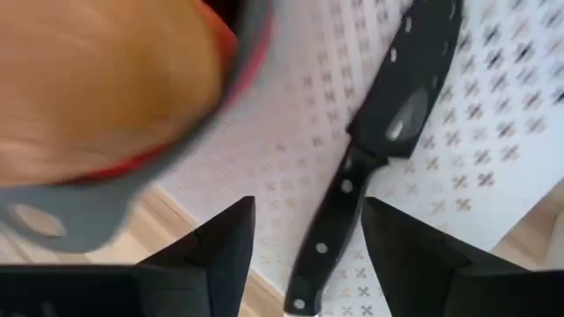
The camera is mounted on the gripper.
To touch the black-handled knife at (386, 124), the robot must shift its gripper 0.041 metres right, 0.022 metres up and 0.043 metres forward.
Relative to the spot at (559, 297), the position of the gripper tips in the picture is higher.
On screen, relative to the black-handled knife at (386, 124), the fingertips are lower.
